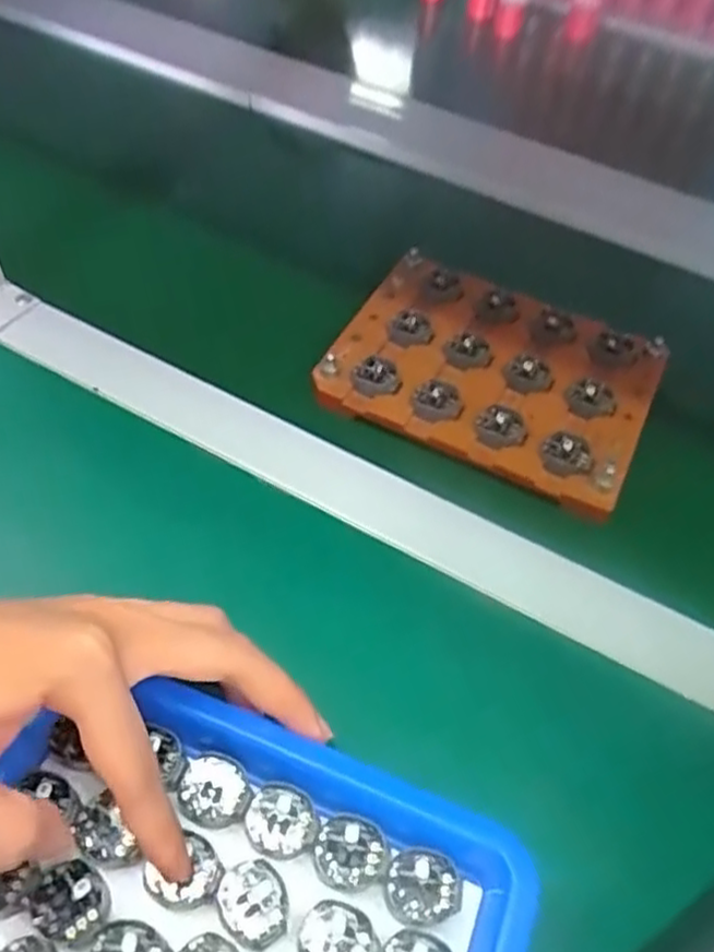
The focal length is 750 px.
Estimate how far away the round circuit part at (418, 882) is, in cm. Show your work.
Opposite edges: (423, 848), (423, 926)
Actual size ≈ 2.9 cm
Size in pixels = 926 − 848 = 78 px
Depth = focal length × actual size / size in pixels = 750 × 2.9 / 78 = 27.9 cm
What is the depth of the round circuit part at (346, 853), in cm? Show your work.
Opposite edges: (351, 816), (351, 892)
Actual size ≈ 2.9 cm
Size in pixels = 892 − 816 = 76 px
Depth = focal length × actual size / size in pixels = 750 × 2.9 / 76 = 28.6 cm
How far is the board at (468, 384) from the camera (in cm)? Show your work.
Opposite edges: (338, 335), (638, 444)
Actual size ≈ 19.5 cm
Size in pixels = √((638 − 338)² + (444 − 335)²) = 319 px
Depth = focal length × actual size / size in pixels = 750 × 19.5 / 319 = 45.8 cm
